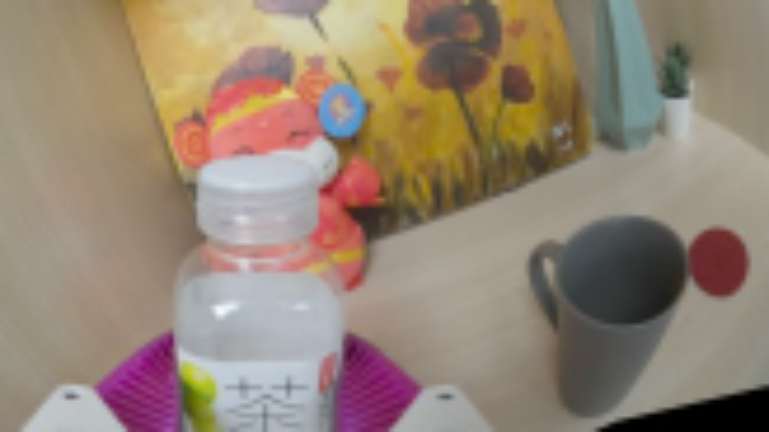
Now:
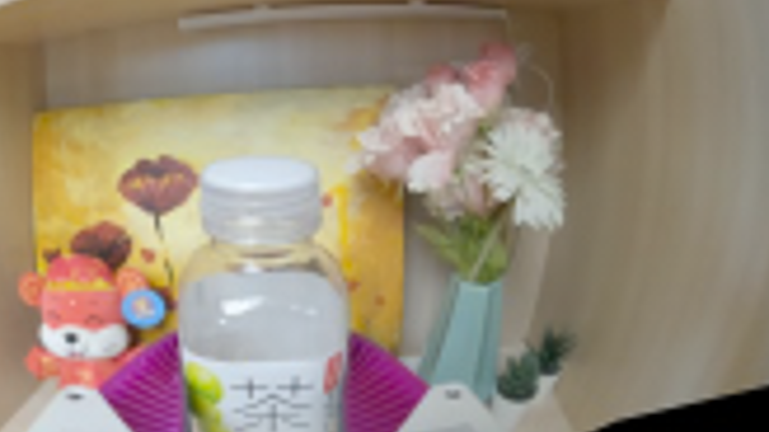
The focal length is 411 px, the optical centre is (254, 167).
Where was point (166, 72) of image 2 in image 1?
out of view
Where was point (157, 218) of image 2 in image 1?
[313, 18]
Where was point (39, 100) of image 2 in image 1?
out of view
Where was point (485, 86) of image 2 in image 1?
out of view
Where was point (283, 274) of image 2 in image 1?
moved
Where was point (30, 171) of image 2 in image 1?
[133, 41]
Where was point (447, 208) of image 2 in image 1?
out of view
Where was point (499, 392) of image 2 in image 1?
[665, 99]
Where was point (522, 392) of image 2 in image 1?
[680, 94]
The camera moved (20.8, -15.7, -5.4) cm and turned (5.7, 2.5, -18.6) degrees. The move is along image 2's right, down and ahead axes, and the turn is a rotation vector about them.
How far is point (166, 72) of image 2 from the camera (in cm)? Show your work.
Same point in image 1: out of view, so can't triangulate
Depth by eye ≈ 52.9 cm
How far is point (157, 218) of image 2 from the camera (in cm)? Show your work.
Same point in image 1: (313, 18)
Lens distortion: too large to triangulate
Depth by eye ≈ 49.7 cm
